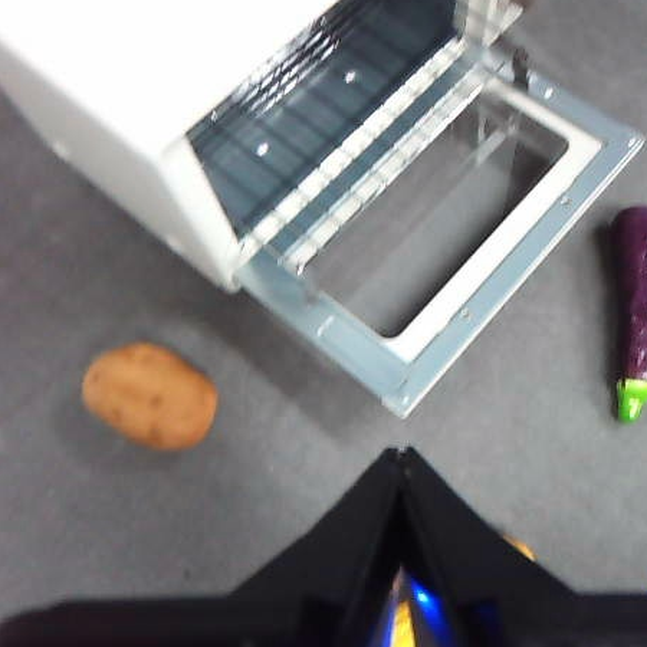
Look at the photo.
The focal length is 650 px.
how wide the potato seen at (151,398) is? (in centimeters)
9.1 cm
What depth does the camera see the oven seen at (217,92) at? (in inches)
12.8 in
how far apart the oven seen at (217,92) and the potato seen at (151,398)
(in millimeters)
207 mm
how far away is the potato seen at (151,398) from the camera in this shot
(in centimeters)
43.2 cm
